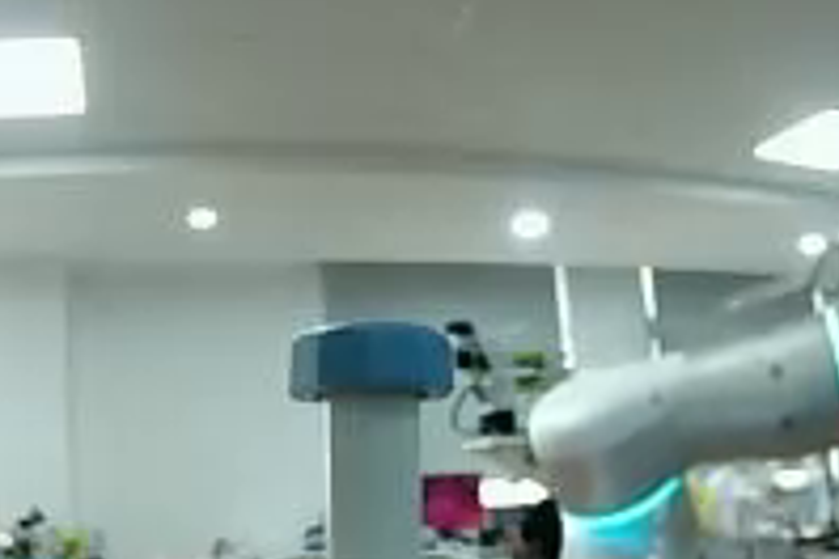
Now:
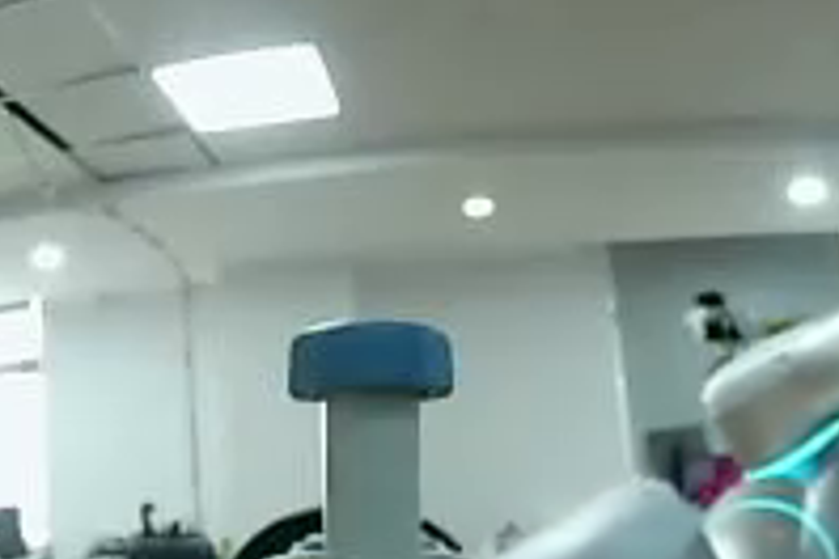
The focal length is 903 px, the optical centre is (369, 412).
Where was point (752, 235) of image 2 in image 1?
[465, 262]
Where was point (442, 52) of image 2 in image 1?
[202, 60]
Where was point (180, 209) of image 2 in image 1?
out of view
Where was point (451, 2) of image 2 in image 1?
[224, 10]
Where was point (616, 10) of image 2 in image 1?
[384, 36]
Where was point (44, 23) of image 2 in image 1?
out of view
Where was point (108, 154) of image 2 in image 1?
out of view
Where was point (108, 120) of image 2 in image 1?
out of view
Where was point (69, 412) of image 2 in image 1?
out of view
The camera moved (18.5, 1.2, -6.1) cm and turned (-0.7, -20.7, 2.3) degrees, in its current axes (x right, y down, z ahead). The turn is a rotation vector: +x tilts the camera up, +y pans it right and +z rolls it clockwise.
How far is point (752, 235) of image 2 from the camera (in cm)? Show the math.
Match in image 1: (465, 262)
Lens distortion: too large to triangulate
Depth ≈ 532.5 cm
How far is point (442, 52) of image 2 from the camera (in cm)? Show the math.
Match in image 1: (202, 60)
Lens distortion: too large to triangulate
Depth ≈ 308.1 cm
